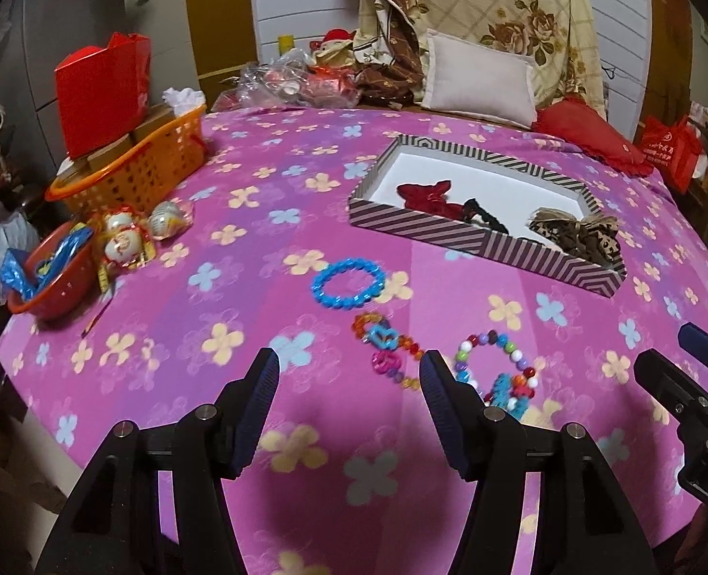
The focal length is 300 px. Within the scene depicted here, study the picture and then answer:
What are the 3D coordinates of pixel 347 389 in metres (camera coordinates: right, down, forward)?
(-0.005, 0.073, 0.206)

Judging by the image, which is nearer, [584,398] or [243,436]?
[243,436]

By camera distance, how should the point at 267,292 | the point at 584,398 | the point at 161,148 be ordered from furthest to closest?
the point at 161,148
the point at 267,292
the point at 584,398

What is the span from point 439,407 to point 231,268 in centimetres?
26.3

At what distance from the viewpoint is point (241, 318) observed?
0.25 m

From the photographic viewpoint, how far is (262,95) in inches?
27.81

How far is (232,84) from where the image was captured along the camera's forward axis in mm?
810

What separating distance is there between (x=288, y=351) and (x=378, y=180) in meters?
0.26

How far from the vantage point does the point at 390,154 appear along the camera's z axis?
1.356 ft

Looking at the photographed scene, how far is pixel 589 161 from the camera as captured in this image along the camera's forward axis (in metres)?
0.54

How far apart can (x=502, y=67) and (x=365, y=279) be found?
1.04 m

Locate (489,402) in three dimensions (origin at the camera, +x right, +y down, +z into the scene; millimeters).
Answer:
(97, 82, 184)

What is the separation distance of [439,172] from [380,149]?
0.13m

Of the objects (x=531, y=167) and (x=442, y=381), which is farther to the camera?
(x=531, y=167)

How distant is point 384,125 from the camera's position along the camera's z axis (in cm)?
58.7

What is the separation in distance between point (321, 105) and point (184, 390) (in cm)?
86.1

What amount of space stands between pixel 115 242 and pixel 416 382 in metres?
0.37

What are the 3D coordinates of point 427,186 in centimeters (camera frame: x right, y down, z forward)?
(9.5, -12.9, 35.9)

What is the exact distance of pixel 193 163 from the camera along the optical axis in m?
0.47

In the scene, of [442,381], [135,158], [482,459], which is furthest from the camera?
[135,158]

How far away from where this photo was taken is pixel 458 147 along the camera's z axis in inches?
16.48

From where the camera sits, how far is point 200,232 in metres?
0.34

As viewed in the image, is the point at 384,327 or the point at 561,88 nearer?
the point at 384,327
